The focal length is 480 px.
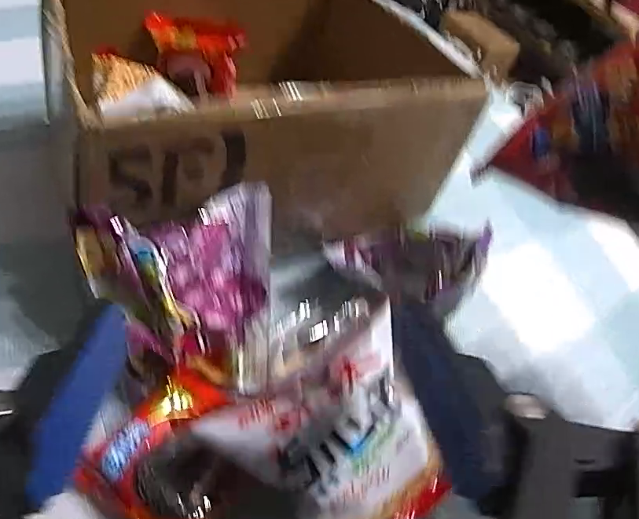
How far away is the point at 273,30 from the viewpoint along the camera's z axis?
405 mm

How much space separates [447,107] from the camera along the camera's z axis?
288 millimetres

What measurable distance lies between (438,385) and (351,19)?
36.7 cm

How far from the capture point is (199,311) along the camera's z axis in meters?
0.228

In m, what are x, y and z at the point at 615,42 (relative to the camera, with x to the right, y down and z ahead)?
(1.351, -0.885, 1.703)

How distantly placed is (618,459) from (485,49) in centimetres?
208.8

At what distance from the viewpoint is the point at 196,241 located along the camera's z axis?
235 mm

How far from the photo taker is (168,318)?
212 mm

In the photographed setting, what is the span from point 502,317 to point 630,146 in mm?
169

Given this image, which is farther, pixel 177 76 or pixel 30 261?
pixel 177 76

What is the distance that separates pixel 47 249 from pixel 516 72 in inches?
90.37

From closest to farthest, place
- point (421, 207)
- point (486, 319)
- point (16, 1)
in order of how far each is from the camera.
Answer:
point (486, 319) → point (421, 207) → point (16, 1)

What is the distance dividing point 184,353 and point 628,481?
19.7 centimetres

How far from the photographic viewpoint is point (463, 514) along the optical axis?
0.775 ft

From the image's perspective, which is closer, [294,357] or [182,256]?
[182,256]

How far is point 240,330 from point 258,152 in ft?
0.302

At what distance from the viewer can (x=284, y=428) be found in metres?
0.177

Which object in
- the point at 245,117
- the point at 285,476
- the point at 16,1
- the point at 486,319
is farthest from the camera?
the point at 16,1

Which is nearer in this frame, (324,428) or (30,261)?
(324,428)

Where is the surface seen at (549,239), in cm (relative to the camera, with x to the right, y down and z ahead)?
(21.0, -1.1, 40.7)

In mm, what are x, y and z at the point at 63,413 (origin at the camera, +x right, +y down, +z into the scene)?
(-50, 33, 84)

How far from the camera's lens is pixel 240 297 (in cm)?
25.1

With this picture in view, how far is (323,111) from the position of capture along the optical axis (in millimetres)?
237
